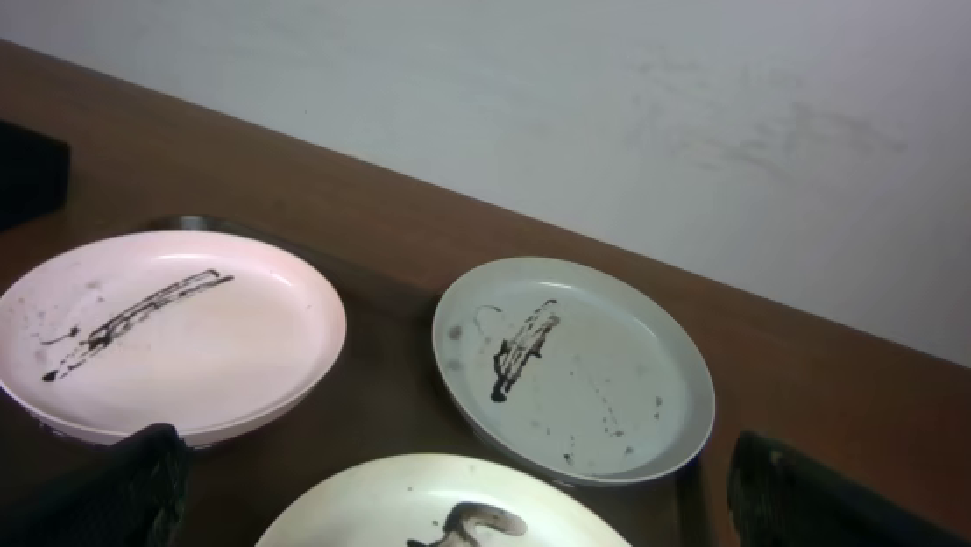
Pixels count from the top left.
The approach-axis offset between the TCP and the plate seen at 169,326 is 8.8 in.
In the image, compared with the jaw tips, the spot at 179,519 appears lower.
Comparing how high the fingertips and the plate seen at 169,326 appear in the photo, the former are lower.
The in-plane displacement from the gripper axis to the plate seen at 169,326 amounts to 7.0 in to the left and 4.7 in down.
